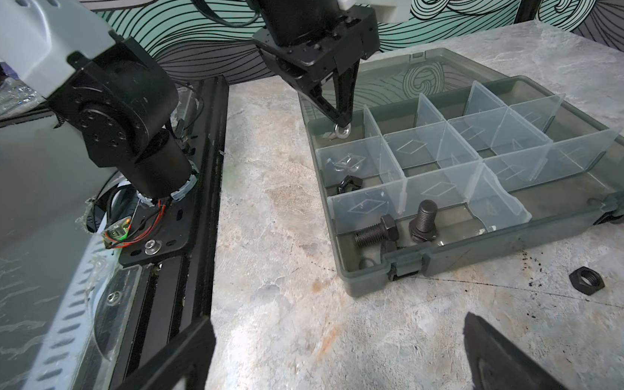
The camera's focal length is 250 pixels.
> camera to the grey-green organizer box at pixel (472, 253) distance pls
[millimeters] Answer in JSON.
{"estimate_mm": 194}
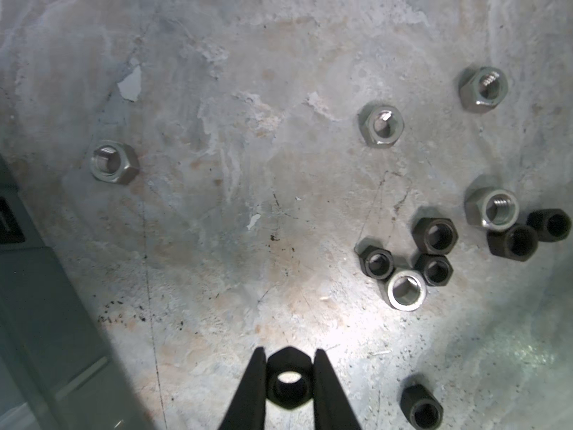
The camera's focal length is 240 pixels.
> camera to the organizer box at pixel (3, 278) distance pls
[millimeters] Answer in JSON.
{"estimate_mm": 123}
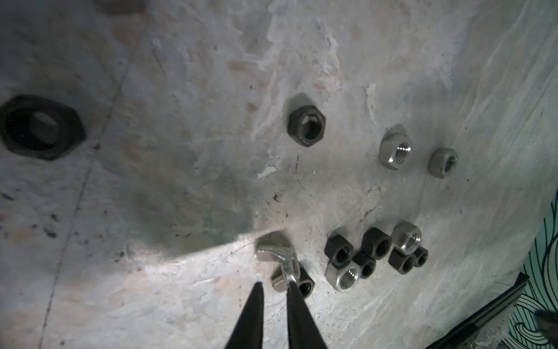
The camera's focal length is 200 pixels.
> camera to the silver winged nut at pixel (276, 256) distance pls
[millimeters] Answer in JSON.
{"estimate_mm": 116}
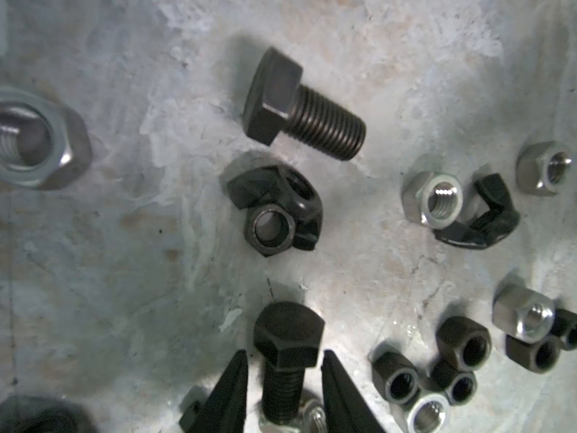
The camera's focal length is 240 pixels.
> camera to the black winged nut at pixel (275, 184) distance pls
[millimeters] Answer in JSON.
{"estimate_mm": 82}
